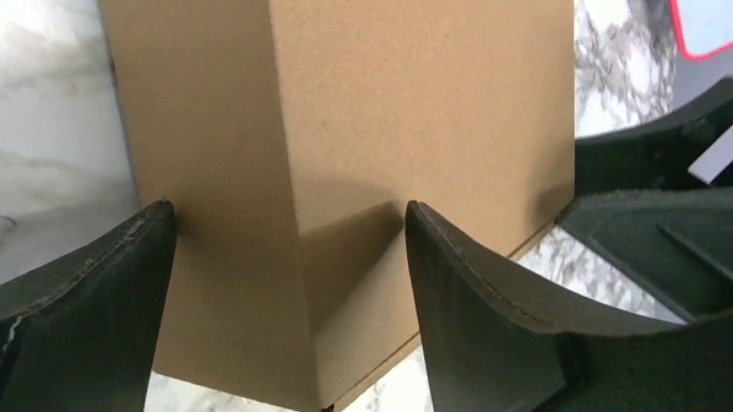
Operator: The distance from the gripper fingertips to the box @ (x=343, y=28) is what, in m?
Robot: 0.05 meters
